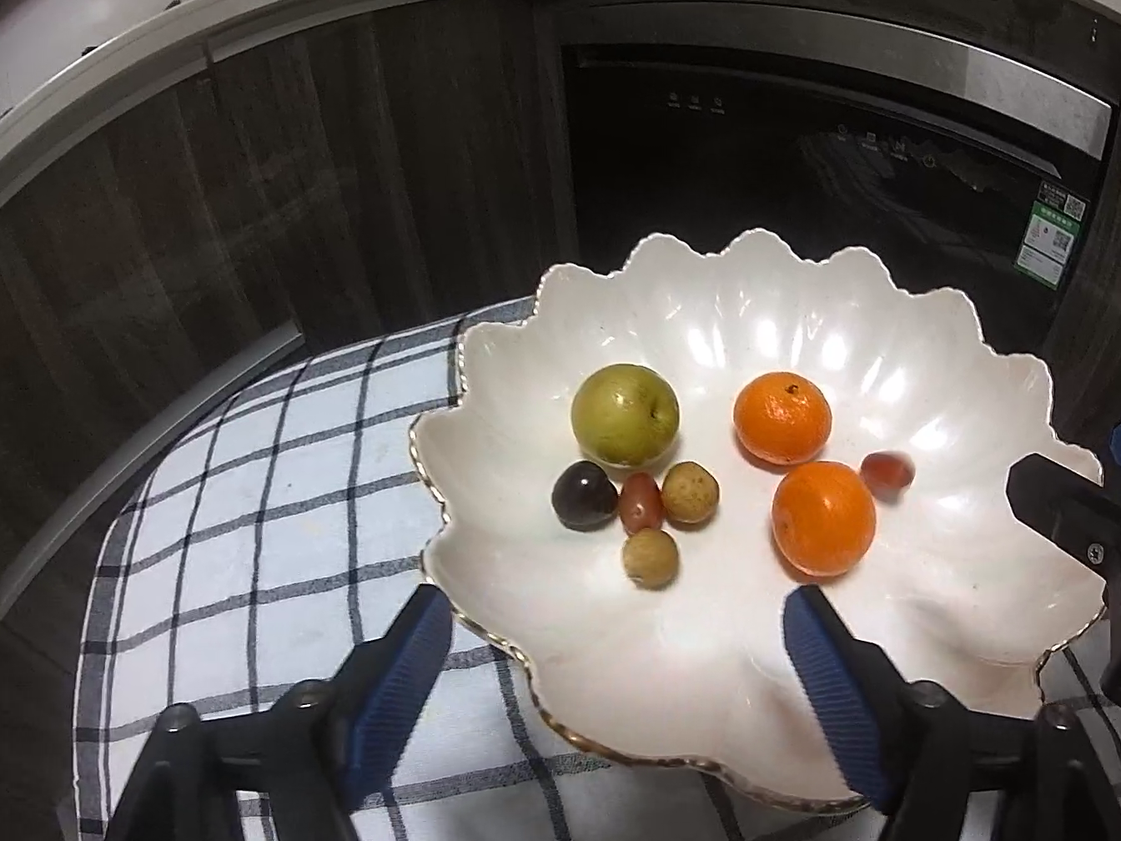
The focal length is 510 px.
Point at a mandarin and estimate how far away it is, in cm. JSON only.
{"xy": [824, 519], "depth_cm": 17.8}
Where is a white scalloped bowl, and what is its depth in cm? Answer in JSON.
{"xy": [681, 673], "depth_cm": 17.3}
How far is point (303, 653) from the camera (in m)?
0.188
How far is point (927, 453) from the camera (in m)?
0.233
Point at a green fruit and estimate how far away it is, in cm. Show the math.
Location: (625, 410)
Endpoints: (571, 415), (679, 415)
Size in the image = 679 − 571 = 108 px
Physical size ≈ 4.8 cm
Distance from the camera = focal length × physical size / size in the image = 510 × 4.8 / 108 = 22.7 cm
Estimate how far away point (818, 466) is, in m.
0.189
